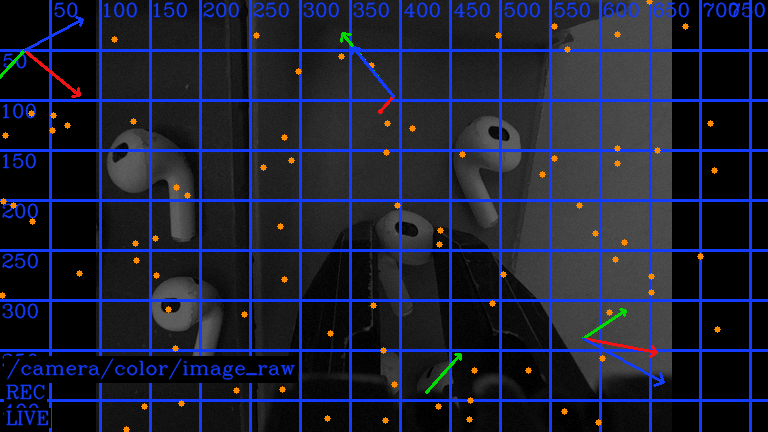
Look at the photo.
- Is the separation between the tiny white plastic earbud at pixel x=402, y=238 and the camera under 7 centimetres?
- No.
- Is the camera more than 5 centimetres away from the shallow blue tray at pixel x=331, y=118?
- Yes.
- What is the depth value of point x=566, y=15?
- Approx. 7.6 centimetres.
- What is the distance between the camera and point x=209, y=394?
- Approx. 11.9 centimetres.
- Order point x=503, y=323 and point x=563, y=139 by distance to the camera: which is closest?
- Point x=503, y=323.
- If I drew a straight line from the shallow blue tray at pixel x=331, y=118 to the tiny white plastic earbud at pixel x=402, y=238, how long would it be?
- Approx. 3.9 centimetres.
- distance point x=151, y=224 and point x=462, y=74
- Approx. 10.1 centimetres.
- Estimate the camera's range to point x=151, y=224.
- Approx. 10.5 centimetres.
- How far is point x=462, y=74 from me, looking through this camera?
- Approx. 9.9 centimetres.
